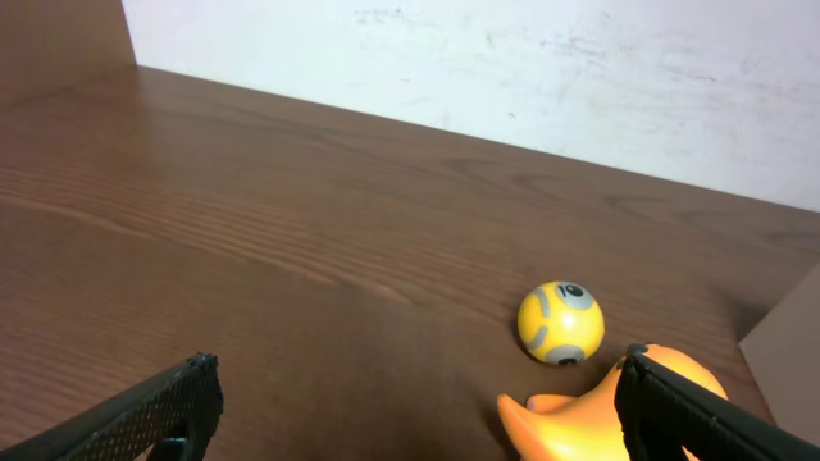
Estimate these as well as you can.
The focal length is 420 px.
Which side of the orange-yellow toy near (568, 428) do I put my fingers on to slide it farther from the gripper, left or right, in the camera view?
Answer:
left
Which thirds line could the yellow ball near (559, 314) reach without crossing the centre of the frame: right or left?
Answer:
right
